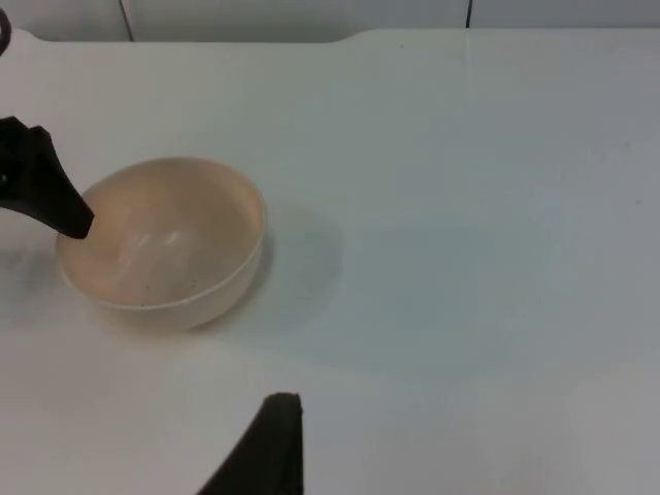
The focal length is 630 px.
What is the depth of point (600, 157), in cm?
56.6
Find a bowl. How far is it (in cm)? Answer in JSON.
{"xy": [168, 257], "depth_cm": 50.0}
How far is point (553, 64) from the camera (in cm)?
66.3
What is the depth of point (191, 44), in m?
0.722
